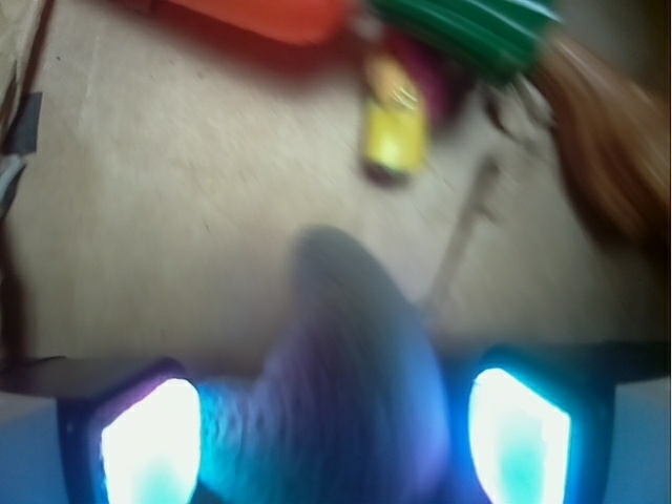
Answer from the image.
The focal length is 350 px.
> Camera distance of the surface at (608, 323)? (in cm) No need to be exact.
About 8 cm.
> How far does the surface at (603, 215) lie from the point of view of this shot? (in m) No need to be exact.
I'd say 0.07 m.
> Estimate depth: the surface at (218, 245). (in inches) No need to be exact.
The camera is 3 in from the surface at (218, 245).
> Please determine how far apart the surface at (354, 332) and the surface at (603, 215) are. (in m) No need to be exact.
That's roughly 0.06 m.
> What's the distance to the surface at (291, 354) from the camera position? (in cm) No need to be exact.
8 cm or so.
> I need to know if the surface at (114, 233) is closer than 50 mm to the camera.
Nope.
